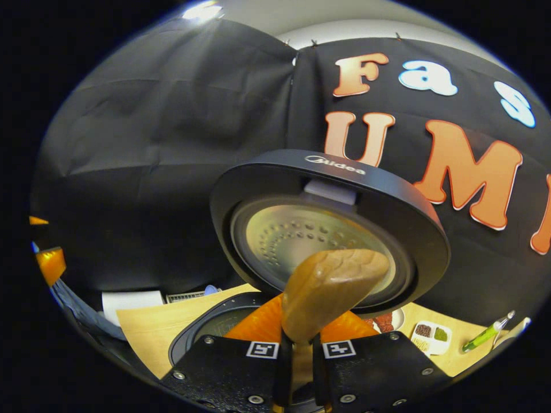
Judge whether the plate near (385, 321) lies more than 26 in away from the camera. No
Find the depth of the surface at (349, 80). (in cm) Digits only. 59.0
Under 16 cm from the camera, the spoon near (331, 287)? Yes
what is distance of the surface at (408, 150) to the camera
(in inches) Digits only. 18.7
